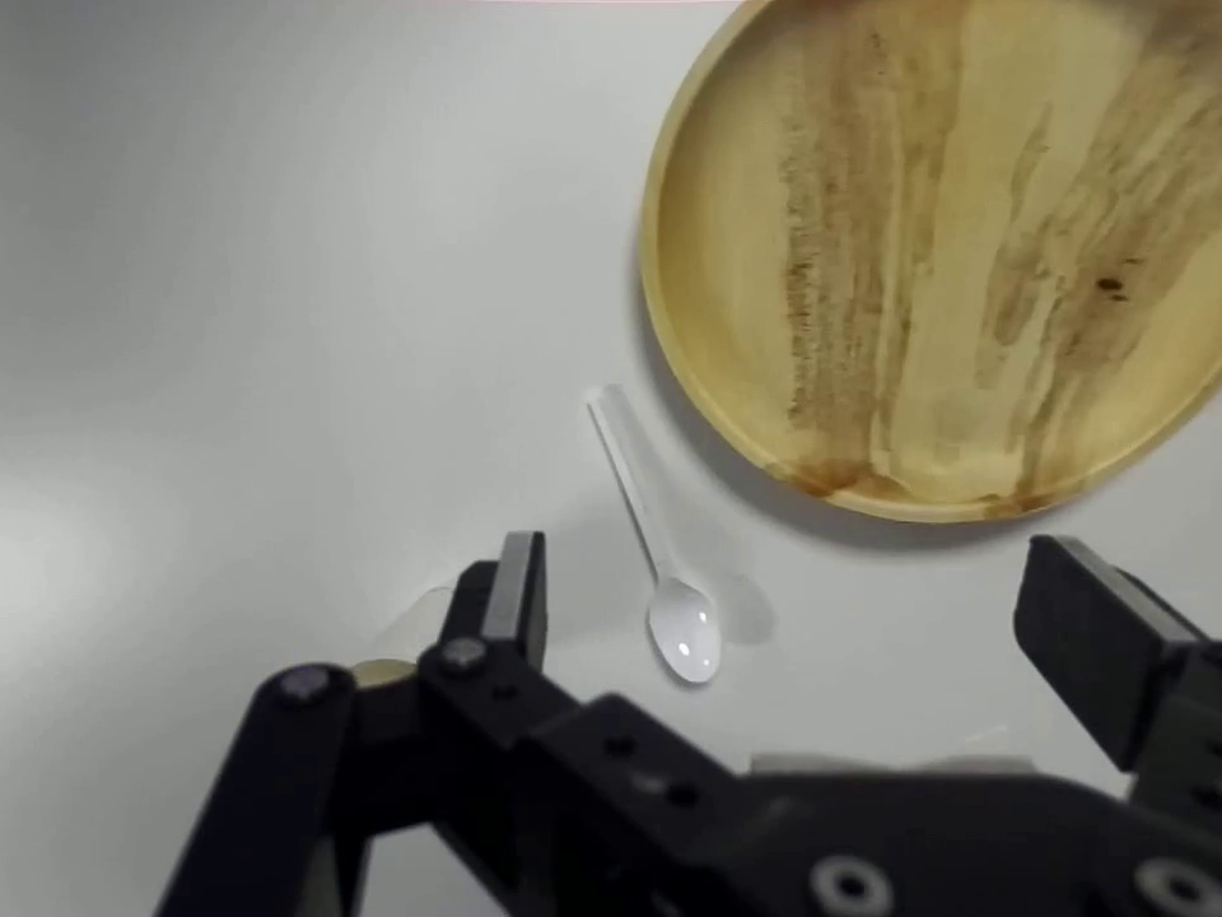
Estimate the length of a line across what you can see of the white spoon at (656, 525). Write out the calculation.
Real span ≈ 16.8 cm
Opposite edges: (619, 388), (699, 681)
Span in the image = √((699 - 619)² + (681 - 388)²) = 304 px
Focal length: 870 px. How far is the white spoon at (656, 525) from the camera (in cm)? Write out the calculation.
Distance = focal length · real span / span in the image = 870 · 16.8 / 304 = 48.1 cm
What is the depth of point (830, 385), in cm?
41.8
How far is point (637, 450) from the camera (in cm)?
46.1
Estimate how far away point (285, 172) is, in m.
0.44
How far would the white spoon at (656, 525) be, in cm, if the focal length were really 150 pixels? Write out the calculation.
Distance = focal length · real span / span in the image = 150 · 16.8 / 304 = 8.3 cm
